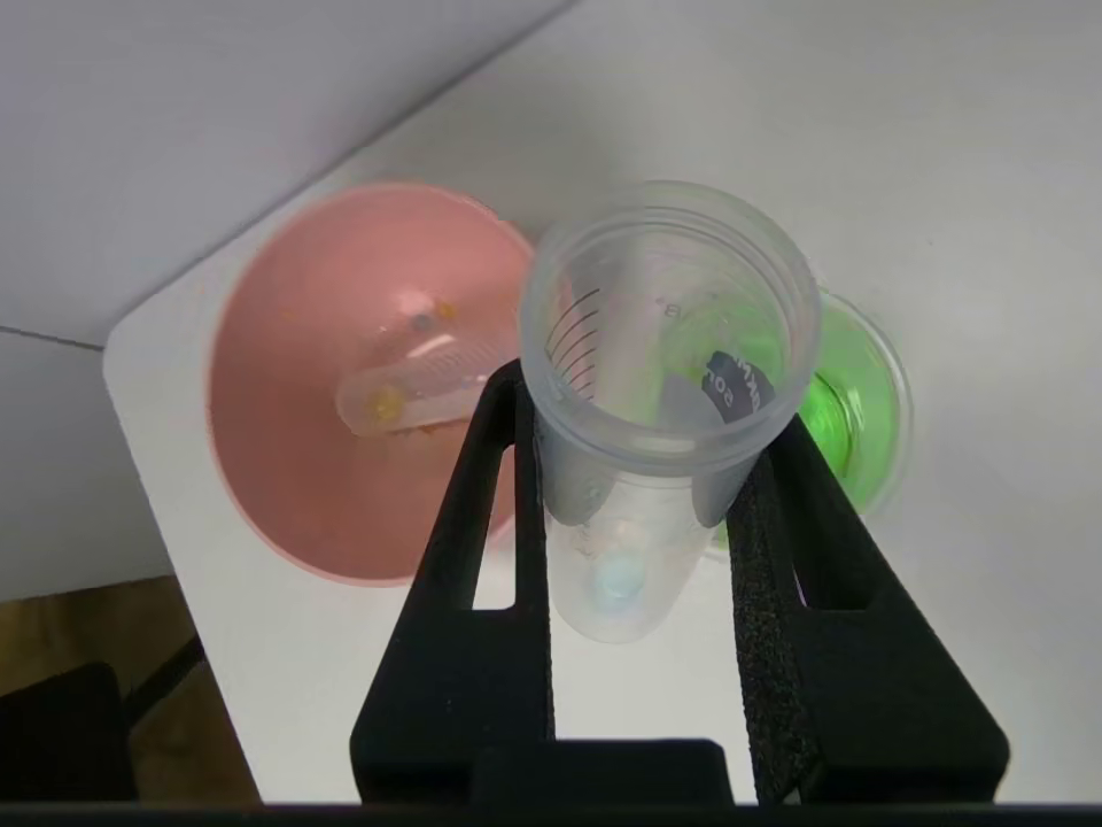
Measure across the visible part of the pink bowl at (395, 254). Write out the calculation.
Actual size ~ 15.0 cm
Edges: (276, 549), (422, 185)
Size in the image = sqrt((422 - 276)**2 + (549 - 185)**2) = 392 px
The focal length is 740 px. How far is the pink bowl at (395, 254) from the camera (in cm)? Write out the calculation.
Distance from the camera = focal length * actual size / size in the image = 740 * 15.0 / 392 = 28.3 cm
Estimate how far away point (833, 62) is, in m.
0.320
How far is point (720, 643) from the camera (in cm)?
31.0
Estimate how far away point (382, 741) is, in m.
0.067
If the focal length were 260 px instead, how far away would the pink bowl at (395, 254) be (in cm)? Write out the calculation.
Distance from the camera = focal length * actual size / size in the image = 260 * 15.0 / 392 = 9.9 cm
